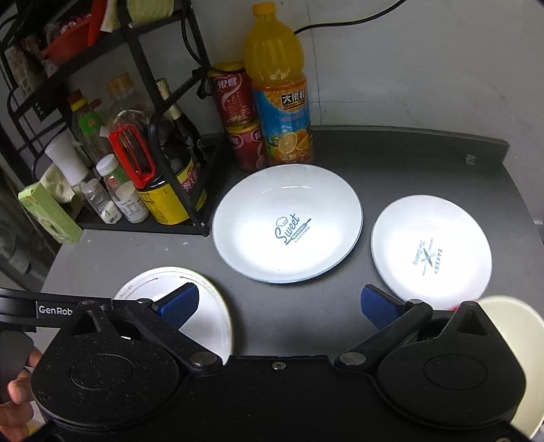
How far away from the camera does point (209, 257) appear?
327mm

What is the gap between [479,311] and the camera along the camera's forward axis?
0.069 meters

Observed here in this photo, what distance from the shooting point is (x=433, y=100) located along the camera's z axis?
311 millimetres

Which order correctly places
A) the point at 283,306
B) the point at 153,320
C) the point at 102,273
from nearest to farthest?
the point at 153,320, the point at 283,306, the point at 102,273

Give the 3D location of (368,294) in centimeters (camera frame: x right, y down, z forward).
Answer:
(4.7, 3.5, 12.1)

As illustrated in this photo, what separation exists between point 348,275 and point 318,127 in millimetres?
258

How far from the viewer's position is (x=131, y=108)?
0.744ft

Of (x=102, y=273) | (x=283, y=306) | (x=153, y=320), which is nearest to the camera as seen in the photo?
(x=153, y=320)

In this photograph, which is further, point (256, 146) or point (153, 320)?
point (256, 146)

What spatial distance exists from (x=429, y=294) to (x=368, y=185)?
0.177m

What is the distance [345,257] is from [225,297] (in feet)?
0.477

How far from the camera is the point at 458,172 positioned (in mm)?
333

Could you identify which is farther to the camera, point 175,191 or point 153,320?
point 175,191

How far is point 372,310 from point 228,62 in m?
0.367

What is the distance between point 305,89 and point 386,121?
0.163 metres

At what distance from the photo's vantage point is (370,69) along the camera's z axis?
0.998 ft

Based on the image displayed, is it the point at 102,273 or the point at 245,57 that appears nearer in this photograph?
the point at 245,57

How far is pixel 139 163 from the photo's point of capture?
0.274 meters

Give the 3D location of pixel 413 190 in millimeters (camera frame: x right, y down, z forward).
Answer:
(197, -52, 323)

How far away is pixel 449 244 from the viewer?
270 mm

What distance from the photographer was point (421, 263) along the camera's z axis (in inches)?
10.40

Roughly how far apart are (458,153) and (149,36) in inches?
22.25

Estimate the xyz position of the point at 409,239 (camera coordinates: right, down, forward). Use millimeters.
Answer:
(164, 17, 282)
